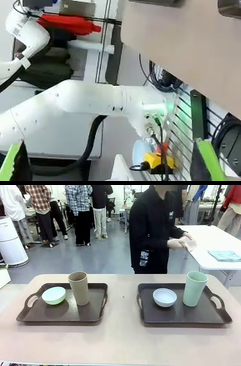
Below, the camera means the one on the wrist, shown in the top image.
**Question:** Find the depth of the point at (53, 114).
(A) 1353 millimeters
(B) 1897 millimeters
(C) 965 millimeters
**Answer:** C

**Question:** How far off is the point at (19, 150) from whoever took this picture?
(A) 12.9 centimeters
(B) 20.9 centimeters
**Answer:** A

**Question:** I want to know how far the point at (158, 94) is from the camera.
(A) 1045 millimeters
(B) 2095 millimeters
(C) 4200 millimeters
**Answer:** A

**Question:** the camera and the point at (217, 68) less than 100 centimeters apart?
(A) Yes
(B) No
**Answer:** A

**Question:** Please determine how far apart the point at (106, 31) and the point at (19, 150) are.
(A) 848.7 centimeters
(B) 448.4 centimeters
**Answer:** B

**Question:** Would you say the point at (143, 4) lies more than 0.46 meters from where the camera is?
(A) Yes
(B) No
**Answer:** A

